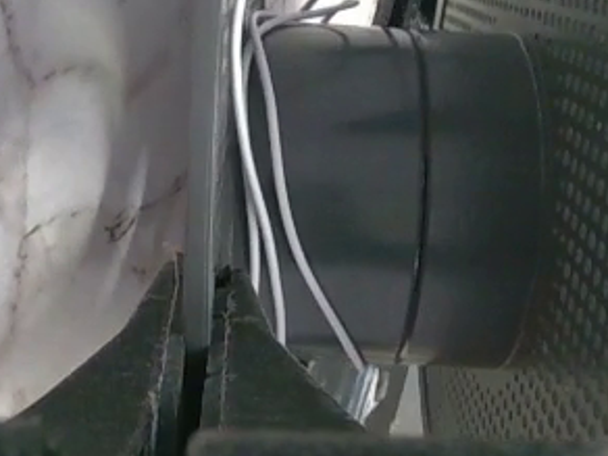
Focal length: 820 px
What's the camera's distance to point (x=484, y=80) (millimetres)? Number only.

161

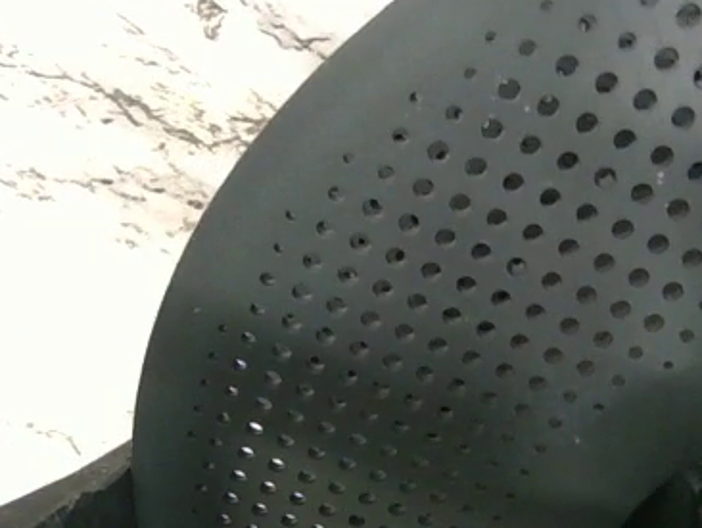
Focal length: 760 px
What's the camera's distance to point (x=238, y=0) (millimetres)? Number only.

149

